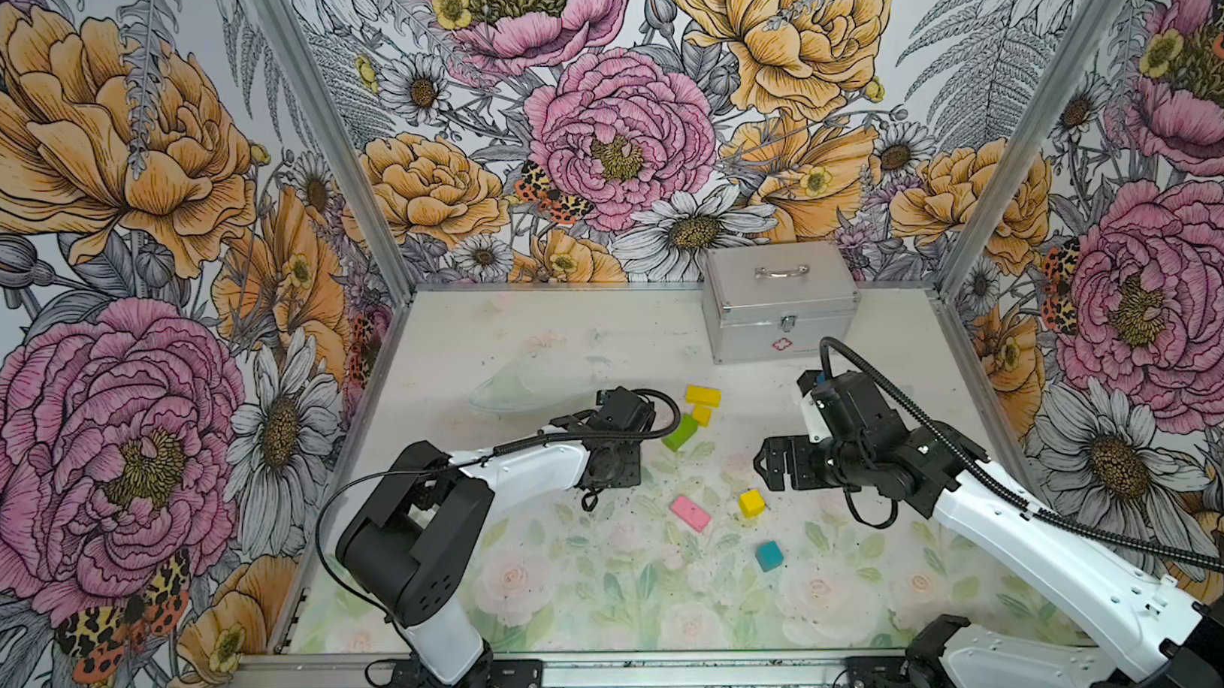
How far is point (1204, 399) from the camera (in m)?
0.702
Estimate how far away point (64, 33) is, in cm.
54.9
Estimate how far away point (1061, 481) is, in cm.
95.0
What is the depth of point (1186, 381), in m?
0.724
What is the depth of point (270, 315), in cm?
84.5
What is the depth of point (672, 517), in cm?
91.4
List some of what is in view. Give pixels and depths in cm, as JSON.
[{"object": "aluminium base rail", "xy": [773, 687], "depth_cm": 77.1}, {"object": "teal cube", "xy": [769, 555], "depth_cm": 86.3}, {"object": "silver metal case", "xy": [777, 301], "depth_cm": 101.7}]
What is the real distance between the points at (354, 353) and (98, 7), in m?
0.620
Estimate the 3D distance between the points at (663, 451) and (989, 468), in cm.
55.1
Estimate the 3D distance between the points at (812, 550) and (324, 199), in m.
0.999
